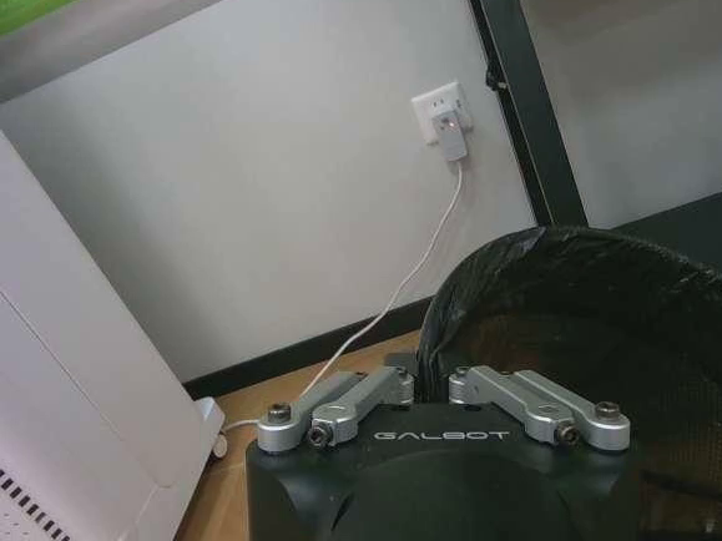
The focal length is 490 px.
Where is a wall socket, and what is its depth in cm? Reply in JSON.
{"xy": [447, 97], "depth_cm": 83.0}
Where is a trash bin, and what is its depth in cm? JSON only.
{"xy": [632, 325], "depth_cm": 31.3}
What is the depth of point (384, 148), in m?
0.873
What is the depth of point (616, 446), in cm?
13.4
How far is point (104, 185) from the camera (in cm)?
89.0
